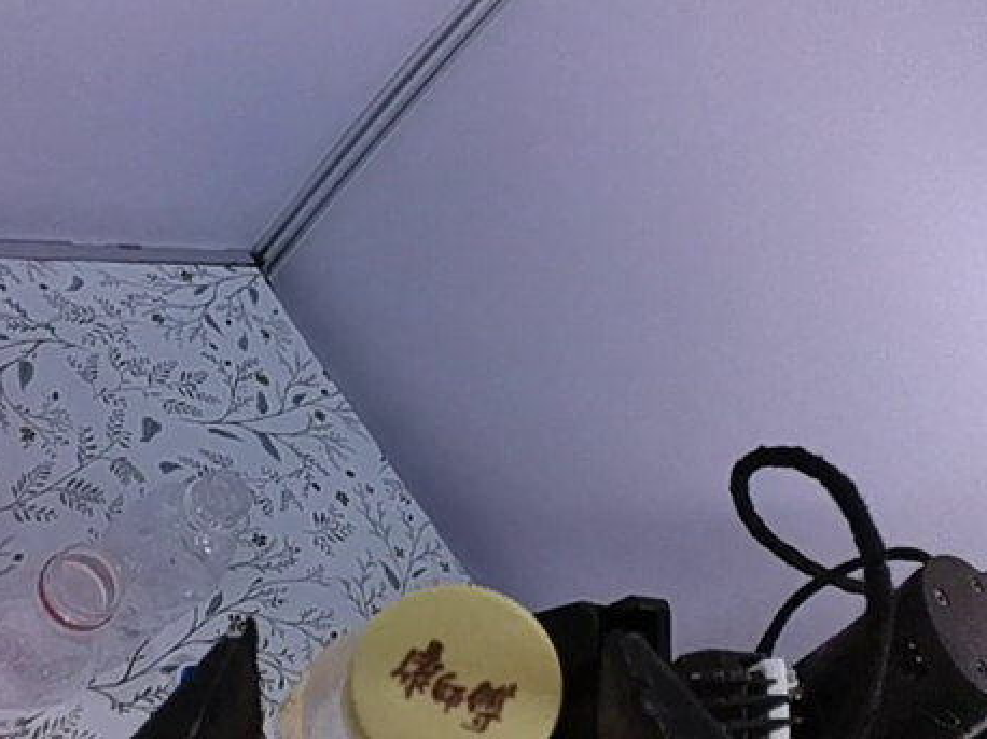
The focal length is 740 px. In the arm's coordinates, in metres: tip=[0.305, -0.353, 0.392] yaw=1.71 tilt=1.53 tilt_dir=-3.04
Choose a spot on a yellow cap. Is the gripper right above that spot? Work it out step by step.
Yellow cap: at (453, 675)
Where the gripper would land: (430, 670)
Offset right in the picture ≈ 0.002 m
Offset up in the picture ≈ -0.002 m
Picture right, in the arm's axes = (cos(yaw), sin(yaw)) = (cos(1.71), sin(1.71)) = (-0.139, 0.990)
Picture up, in the arm's axes = (-sin(yaw), cos(yaw)) = (-0.990, -0.139)
Move = offset right × picture right + offset up × picture up = 0.002 × (-0.139, 0.990) + (-0.002) × (-0.990, -0.139) = (0.002, 0.002) m
Goal = tip + move = (0.305, -0.353) + (0.002, 0.002) = (0.307, -0.351) m
Distance to move = √(0.002² + 0.002²) = 0.003 m
Lined up (within 0.02 m)? 0.003 < 0.02, so yes
